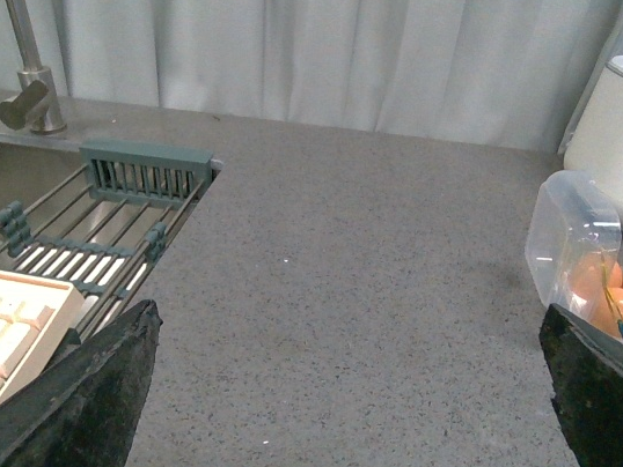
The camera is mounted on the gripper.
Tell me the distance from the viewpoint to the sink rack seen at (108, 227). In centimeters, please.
60 centimetres
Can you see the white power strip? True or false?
false
